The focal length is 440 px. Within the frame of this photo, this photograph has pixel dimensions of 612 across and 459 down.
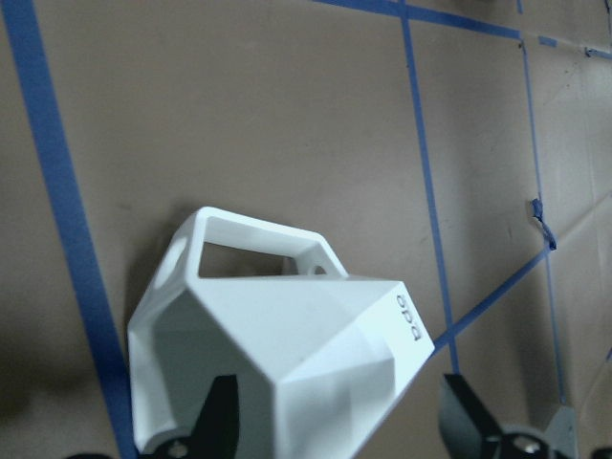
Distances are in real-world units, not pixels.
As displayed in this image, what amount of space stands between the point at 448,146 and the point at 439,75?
0.181 feet

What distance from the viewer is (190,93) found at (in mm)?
185

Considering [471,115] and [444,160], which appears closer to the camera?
[444,160]

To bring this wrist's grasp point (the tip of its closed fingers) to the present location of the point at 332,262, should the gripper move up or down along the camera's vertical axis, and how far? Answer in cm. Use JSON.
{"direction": "up", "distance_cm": 4.3}

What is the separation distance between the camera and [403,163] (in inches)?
11.79

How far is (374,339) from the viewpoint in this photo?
0.521 feet

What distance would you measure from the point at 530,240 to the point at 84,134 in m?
0.45

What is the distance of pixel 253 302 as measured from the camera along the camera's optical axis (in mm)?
139

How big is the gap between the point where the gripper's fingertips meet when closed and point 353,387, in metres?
0.02

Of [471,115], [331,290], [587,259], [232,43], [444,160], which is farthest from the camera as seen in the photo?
[587,259]

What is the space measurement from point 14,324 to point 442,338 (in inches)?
10.86

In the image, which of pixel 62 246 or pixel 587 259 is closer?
pixel 62 246

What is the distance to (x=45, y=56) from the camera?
14.7 cm

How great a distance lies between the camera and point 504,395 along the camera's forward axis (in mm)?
411

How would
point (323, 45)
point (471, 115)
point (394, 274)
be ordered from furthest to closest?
point (471, 115) → point (394, 274) → point (323, 45)

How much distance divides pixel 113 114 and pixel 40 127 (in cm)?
2.5

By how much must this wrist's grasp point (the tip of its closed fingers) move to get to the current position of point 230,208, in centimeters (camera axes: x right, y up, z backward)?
(-4.7, 6.7, -3.7)

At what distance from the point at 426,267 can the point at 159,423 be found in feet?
0.70

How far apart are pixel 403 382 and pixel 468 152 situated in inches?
10.17

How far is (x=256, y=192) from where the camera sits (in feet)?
0.68

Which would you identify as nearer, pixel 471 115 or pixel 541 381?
pixel 471 115

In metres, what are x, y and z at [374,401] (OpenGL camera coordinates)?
(0.021, -0.057, -0.147)

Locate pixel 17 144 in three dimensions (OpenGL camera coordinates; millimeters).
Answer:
(-93, 27, -140)

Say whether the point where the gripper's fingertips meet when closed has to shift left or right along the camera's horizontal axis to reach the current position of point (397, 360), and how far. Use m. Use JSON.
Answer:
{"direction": "right", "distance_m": 0.021}

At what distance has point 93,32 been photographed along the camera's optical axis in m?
0.16

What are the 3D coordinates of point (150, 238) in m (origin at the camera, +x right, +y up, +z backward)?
(-0.061, -0.004, -0.170)

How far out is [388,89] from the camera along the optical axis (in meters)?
0.29
